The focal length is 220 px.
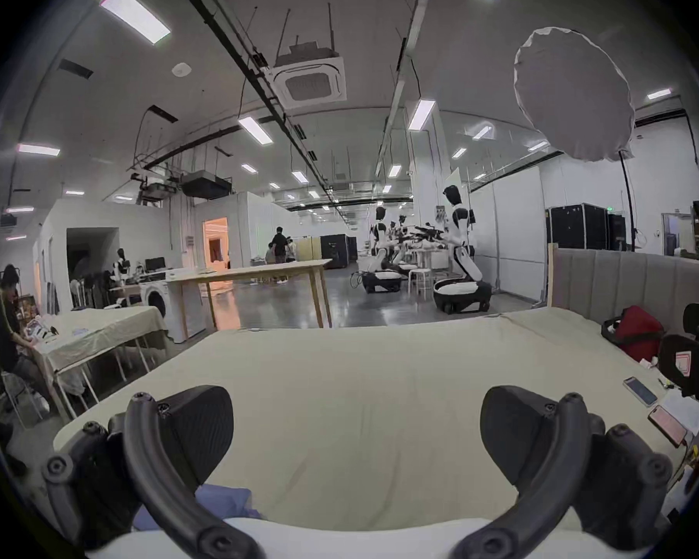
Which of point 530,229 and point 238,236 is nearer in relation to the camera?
point 530,229

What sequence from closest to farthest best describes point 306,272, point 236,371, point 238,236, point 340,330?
point 236,371
point 340,330
point 306,272
point 238,236

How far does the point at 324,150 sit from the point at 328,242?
353.2cm

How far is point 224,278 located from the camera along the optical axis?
1829mm

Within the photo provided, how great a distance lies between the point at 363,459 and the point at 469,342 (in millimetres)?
625

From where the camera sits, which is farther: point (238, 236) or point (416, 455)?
point (238, 236)

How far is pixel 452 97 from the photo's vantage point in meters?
4.219

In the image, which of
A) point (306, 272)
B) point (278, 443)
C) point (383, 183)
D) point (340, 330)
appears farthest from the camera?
point (383, 183)

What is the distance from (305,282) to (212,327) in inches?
143.14

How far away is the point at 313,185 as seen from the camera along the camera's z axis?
8117 millimetres

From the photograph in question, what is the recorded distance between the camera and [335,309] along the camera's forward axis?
322.1 centimetres

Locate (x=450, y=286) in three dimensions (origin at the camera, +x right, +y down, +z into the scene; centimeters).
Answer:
(117.1, 8.3, 239.3)

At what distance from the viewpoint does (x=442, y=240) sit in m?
2.248

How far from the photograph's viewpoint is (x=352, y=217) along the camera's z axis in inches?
315.35

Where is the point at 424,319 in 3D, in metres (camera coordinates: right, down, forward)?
(0.833, 0.447, 2.330)

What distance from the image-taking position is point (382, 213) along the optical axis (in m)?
3.812

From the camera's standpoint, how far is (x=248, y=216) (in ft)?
20.822

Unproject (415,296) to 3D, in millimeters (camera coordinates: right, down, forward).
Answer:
(1070, 273, 3452)

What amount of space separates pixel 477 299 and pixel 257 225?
680.5cm

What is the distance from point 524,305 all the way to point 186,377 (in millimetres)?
3228

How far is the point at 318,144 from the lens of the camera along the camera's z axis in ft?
22.761

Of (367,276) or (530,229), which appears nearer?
(530,229)

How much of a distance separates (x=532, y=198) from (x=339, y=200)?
7.149 metres
